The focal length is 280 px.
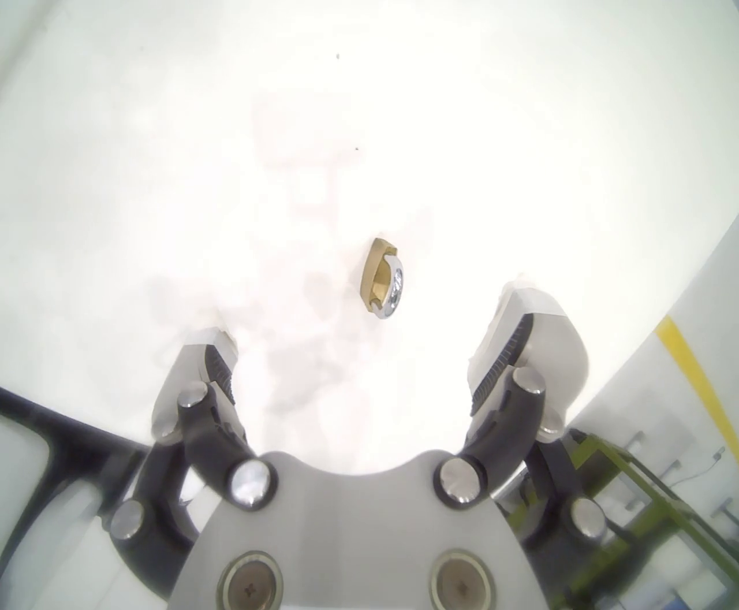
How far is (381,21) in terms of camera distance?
0.154 meters

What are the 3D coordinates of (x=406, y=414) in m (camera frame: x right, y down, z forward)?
(0.039, 0.116, 0.261)

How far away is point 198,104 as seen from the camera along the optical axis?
0.509 ft

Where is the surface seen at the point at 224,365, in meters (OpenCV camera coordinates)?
(-0.050, 0.026, 0.098)

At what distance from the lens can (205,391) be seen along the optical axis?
81mm

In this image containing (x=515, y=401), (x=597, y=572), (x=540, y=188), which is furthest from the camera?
(x=597, y=572)

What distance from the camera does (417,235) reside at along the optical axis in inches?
8.00

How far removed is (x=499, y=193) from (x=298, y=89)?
0.152 metres

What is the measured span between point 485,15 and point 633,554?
5.028 ft

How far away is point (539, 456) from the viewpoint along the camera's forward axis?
0.074 meters

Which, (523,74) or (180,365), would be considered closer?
(180,365)

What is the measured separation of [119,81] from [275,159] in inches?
3.72

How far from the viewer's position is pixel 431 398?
0.849 feet

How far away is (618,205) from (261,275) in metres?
0.292

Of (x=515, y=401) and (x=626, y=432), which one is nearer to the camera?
(x=515, y=401)

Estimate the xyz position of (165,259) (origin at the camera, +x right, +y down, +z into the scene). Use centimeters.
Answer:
(-13.3, -2.2, 18.1)

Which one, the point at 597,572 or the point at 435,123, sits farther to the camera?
the point at 597,572

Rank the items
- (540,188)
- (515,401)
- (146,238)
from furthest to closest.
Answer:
(540,188) > (146,238) > (515,401)

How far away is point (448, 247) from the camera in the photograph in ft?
0.688

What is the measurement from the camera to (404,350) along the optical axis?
0.236m

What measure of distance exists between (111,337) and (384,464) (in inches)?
10.40

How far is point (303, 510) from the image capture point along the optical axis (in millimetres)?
55

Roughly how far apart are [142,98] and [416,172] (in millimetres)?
169
